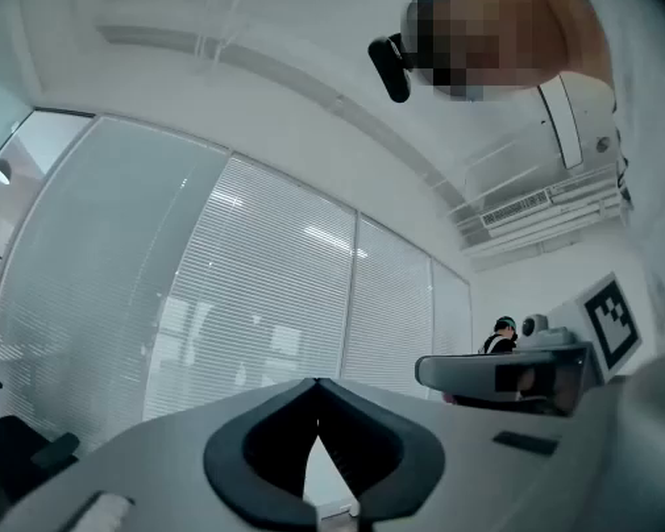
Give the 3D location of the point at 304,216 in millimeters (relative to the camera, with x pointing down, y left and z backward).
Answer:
(-357, 194, -1398)

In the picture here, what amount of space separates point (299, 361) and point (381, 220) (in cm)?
142.4

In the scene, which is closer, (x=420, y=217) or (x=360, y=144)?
(x=360, y=144)

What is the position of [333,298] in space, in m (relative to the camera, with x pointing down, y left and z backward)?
(0.218, -0.011, -1.329)

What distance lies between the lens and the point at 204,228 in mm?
988

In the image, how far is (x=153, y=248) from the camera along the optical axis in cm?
79.9

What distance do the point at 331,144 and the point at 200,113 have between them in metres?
1.183

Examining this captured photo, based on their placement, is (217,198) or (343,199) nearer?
(217,198)

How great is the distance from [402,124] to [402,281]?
6.050 feet

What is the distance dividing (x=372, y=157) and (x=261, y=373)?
2.348m

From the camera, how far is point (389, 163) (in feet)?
7.619

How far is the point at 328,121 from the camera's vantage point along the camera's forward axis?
1.915m

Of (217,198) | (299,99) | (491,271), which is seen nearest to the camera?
(217,198)

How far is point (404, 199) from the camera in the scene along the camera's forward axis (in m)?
2.272

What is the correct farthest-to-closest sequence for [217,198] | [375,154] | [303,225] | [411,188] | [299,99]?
[411,188] > [375,154] > [299,99] > [303,225] > [217,198]

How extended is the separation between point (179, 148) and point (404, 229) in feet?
6.880

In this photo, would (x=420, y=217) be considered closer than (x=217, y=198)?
No

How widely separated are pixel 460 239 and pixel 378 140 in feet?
6.581

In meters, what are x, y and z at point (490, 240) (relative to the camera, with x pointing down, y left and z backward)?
(-0.438, -2.493, -2.743)

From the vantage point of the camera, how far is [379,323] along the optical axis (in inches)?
58.77

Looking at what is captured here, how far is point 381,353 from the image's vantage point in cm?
141.4

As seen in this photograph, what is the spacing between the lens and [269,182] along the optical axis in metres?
1.316

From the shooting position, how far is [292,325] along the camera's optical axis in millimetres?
1116
